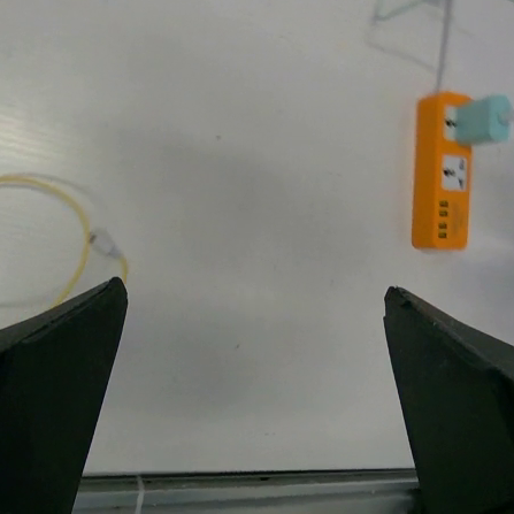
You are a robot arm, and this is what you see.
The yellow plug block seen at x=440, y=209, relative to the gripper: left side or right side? The lateral correction needed for the yellow plug block is to the right.
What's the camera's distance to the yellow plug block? The yellow plug block is at a depth of 44.6 cm.
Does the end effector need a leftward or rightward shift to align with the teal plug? Relative to the gripper, the teal plug is on the right.
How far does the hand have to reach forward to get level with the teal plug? The along-axis distance from the fingertips to the teal plug works out to 27.8 cm.
